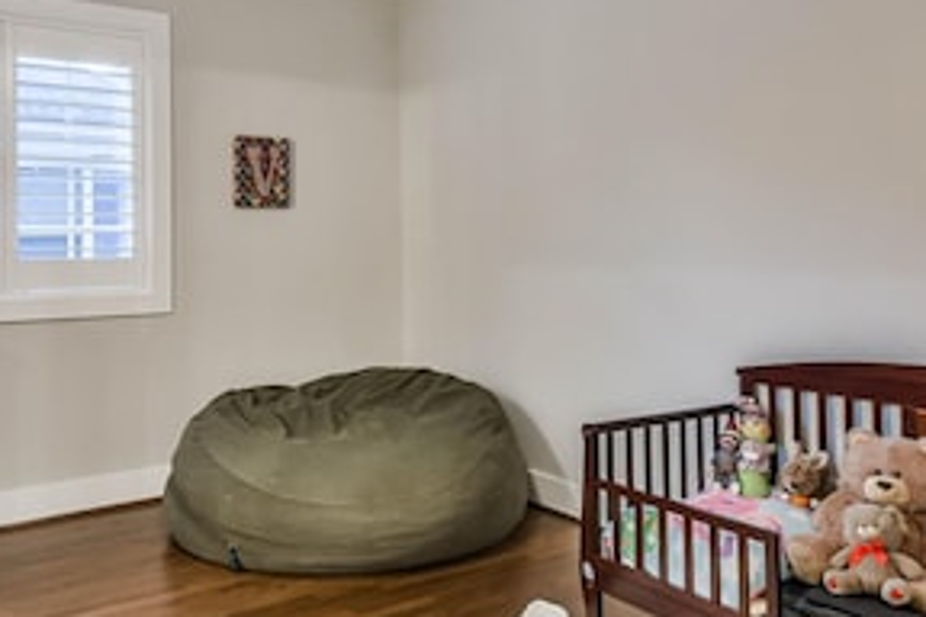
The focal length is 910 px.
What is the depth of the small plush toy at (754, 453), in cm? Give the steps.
Edges: (754, 397), (753, 499)
True size ≈ 32.1 cm
Size in pixels = sqrt((754 - 753)^2 + (499 - 397)^2) = 102 px
Depth = focal length * true size / size in pixels = 910 * 32.1 / 102 = 286.4 cm
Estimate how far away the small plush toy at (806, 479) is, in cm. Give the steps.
Edges: (822, 448), (793, 506)
True size ≈ 19.3 cm
Size in pixels = sqrt((822 - 793)^2 + (506 - 448)^2) = 65 px
Depth = focal length * true size / size in pixels = 910 * 19.3 / 65 = 270.2 cm
